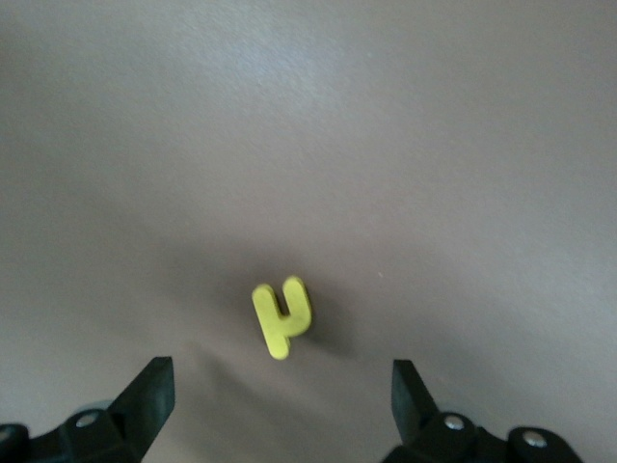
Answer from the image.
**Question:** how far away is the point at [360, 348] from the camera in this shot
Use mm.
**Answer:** Roughly 175 millimetres.

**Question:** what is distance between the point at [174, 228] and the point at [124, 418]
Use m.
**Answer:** approx 0.083 metres

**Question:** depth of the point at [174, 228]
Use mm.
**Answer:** The point at [174, 228] sits about 172 millimetres away.

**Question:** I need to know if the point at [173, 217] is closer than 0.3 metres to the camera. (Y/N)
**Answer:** Y

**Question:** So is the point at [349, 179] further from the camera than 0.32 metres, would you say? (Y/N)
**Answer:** N

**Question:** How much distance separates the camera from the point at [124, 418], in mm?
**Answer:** Looks like 113 millimetres.

